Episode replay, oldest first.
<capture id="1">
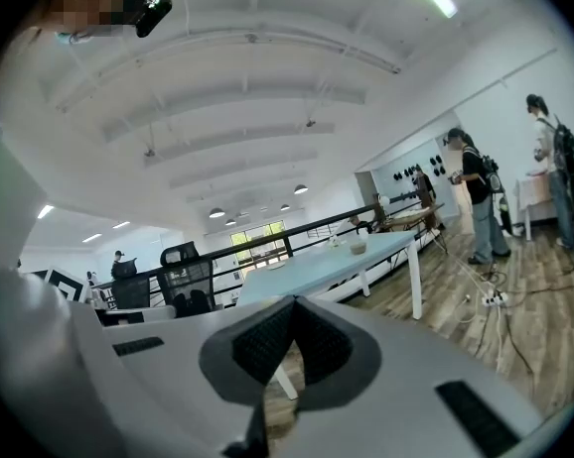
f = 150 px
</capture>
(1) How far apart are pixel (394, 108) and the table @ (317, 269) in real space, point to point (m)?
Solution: 3.70
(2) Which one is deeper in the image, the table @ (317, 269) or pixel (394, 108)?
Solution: pixel (394, 108)
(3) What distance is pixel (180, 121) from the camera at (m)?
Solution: 2.35
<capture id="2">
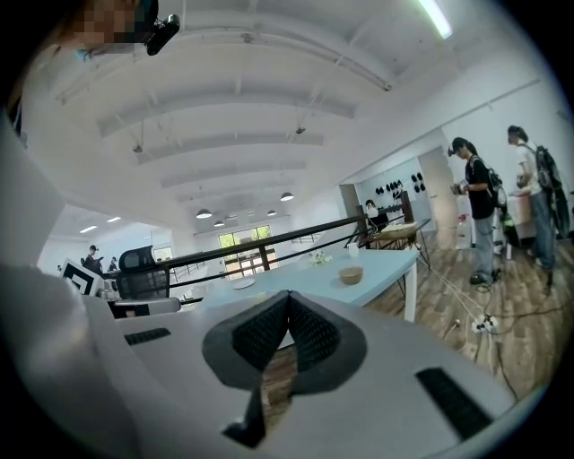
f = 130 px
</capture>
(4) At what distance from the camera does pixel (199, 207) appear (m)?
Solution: 5.42
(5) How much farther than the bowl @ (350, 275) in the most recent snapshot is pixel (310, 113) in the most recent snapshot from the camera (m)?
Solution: 2.03
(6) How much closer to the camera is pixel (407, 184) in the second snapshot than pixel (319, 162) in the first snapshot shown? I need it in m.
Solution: 2.00
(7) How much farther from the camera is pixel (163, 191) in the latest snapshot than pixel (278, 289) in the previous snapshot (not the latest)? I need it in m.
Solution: 3.02
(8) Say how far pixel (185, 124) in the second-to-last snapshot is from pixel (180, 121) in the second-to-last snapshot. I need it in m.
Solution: 0.14
